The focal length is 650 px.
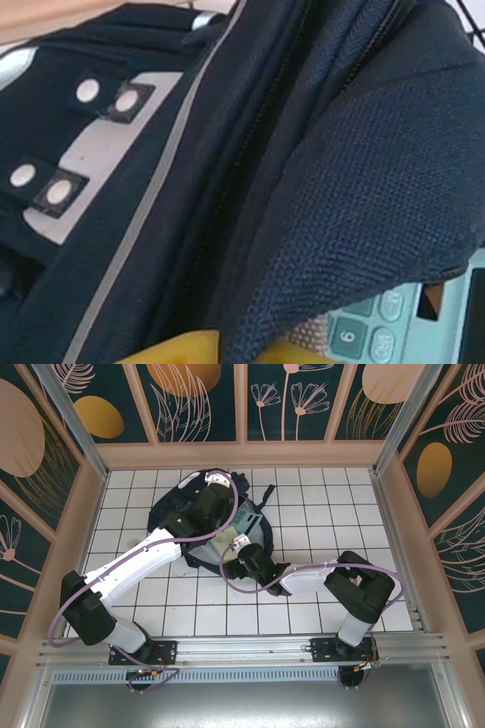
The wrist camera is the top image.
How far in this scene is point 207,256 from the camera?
0.12 m

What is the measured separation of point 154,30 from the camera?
412 millimetres

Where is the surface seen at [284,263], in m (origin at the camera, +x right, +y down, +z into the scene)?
(0.006, 0.011, 0.088)

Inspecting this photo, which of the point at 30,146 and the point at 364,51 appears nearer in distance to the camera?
the point at 364,51

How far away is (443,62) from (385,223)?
0.110 feet

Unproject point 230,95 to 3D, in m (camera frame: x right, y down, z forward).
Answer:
(-0.002, -0.016, 0.123)

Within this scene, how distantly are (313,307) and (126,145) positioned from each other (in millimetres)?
282

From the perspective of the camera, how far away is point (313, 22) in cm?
12.5

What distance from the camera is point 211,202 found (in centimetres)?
11.9

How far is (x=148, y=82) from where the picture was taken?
377 mm

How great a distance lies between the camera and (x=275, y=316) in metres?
0.08

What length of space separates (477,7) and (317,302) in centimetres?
45.3

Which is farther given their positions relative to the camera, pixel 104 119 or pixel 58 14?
pixel 58 14

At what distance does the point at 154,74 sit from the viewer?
382mm

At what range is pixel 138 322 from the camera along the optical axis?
0.12 metres

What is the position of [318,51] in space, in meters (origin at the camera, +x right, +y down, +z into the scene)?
(0.014, -0.024, 0.119)

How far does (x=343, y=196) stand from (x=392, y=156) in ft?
0.04

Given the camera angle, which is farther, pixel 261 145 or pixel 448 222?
pixel 261 145

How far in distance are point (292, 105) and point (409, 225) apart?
3.3 cm

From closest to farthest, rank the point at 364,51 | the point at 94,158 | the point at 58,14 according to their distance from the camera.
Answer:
the point at 364,51
the point at 94,158
the point at 58,14

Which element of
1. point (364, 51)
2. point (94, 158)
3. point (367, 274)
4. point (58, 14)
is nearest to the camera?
point (367, 274)

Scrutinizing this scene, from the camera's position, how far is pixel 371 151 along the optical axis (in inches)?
3.83

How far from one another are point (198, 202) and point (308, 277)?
0.04 m
